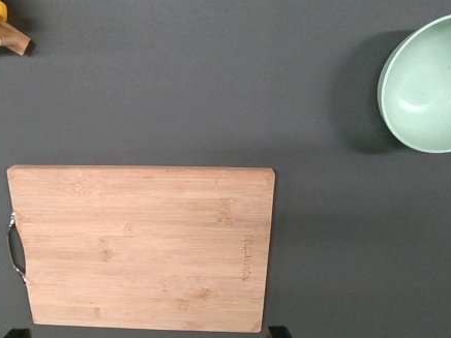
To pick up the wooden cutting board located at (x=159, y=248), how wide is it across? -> 324 millimeters
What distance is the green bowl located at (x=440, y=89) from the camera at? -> 433 millimeters
